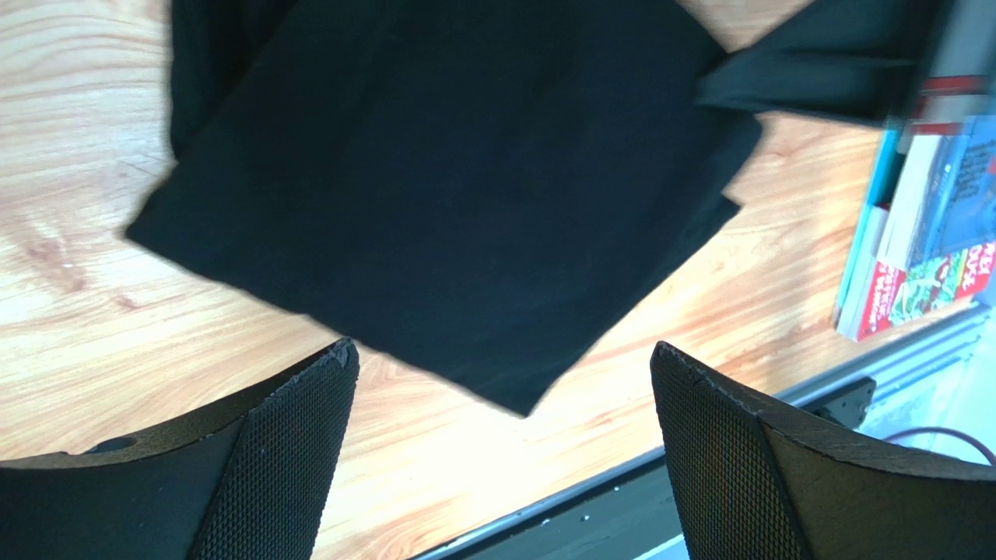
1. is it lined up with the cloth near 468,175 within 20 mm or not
No.
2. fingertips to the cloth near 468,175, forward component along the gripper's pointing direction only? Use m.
Along the tool axis, the cloth near 468,175 sits beyond the tool tip by 0.119 m.
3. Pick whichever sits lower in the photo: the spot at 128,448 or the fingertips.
The spot at 128,448 is lower in the photo.
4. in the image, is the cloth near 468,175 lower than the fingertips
No.
